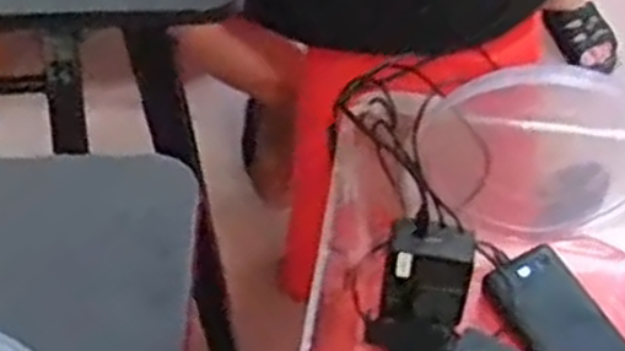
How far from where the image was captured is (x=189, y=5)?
2.267 feet

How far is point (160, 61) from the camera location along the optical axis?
0.732 meters

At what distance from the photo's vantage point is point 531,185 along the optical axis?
34.03 inches

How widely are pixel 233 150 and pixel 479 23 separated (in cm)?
69.8

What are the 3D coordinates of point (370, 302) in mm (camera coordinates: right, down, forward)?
(51, 112, 848)

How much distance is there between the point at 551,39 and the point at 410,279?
1.029 meters

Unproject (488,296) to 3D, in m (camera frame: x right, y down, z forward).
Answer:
(0.153, 0.105, 0.832)

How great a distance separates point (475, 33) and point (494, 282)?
0.298 meters

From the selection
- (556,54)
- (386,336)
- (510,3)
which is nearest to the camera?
(386,336)

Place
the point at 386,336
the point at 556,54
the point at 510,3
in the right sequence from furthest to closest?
the point at 556,54
the point at 510,3
the point at 386,336

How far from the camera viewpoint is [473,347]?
774 millimetres

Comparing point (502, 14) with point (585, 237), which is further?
point (502, 14)

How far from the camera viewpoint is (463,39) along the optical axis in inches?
39.52

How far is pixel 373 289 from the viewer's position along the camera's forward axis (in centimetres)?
84.6

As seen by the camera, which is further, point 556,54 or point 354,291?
point 556,54

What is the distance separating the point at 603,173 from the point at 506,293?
0.443 ft

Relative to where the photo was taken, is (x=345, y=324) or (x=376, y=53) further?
(x=376, y=53)

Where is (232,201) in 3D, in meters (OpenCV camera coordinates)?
(-0.129, 0.043, 1.599)

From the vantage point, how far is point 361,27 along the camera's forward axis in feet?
3.362

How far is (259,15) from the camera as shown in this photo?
103.7 cm

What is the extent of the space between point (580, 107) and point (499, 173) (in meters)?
0.117

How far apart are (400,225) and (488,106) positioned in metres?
0.135

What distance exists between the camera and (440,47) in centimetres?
101.6
